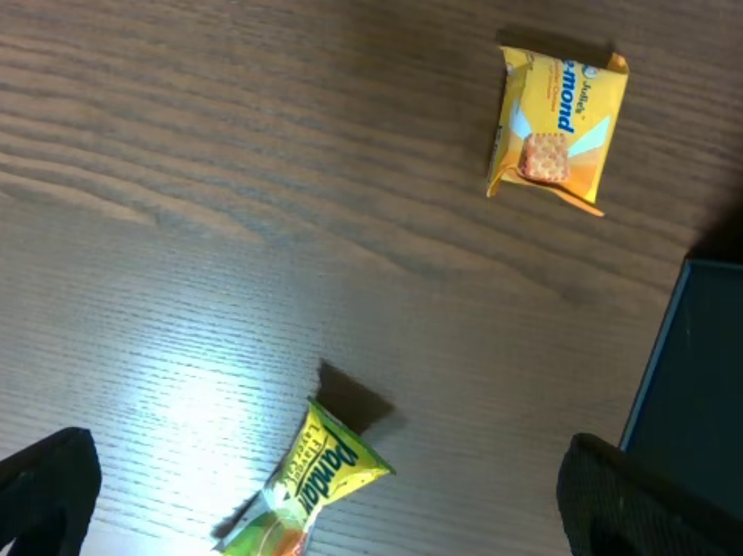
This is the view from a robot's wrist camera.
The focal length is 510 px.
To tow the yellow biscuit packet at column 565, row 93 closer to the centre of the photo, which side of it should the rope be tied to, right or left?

Left

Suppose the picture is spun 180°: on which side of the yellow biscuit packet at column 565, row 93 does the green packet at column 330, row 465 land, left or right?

Right

